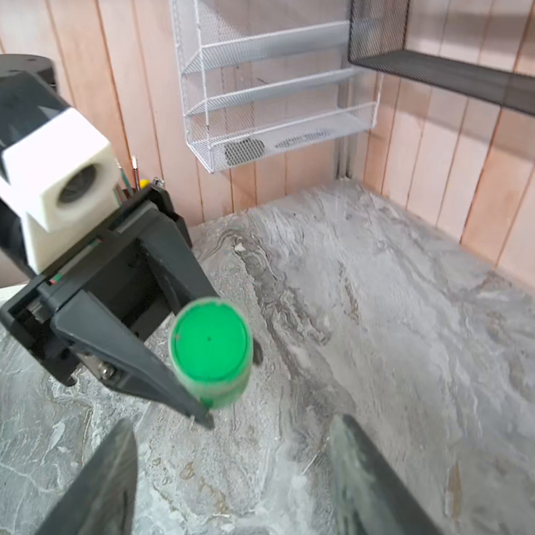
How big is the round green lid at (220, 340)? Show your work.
Real span ≈ 3.1 cm
Edges: (170, 340), (250, 340)
Span in pixels = 250 − 170 = 80 px
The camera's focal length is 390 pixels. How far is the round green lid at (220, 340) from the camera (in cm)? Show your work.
Depth = focal length × real span / span in pixels = 390 × 3.1 / 80 = 15.1 cm
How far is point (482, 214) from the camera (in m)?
0.618
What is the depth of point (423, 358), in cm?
46.8
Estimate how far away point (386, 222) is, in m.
0.703
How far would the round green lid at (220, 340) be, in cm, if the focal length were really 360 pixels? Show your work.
Depth = focal length × real span / span in pixels = 360 × 3.1 / 80 = 13.9 cm
